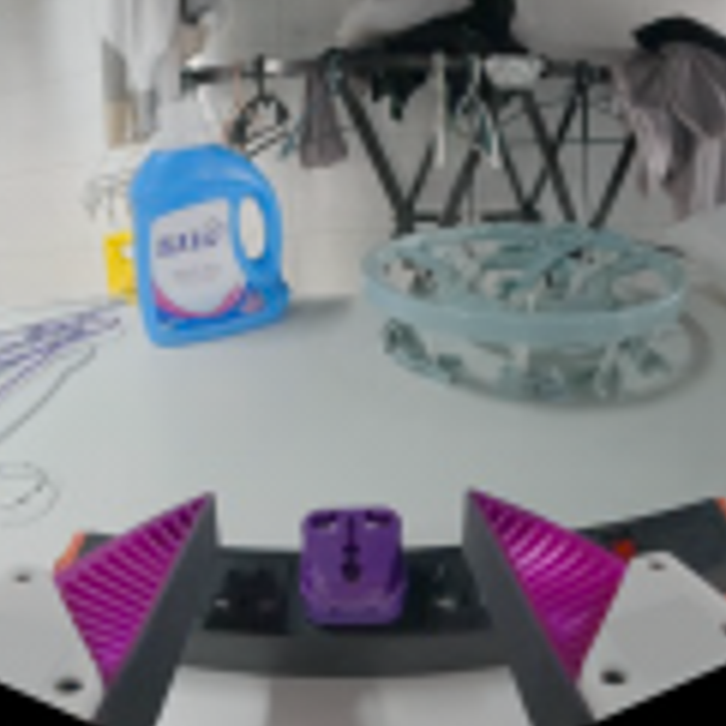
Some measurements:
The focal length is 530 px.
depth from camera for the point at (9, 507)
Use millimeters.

279 millimeters

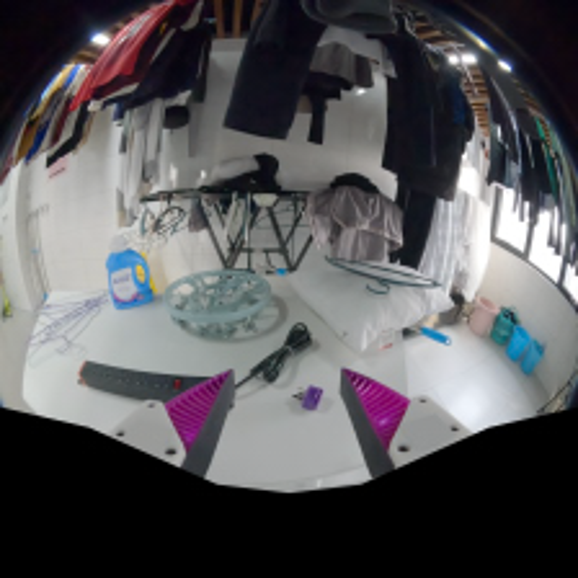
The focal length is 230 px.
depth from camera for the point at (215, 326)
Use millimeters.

554 millimeters

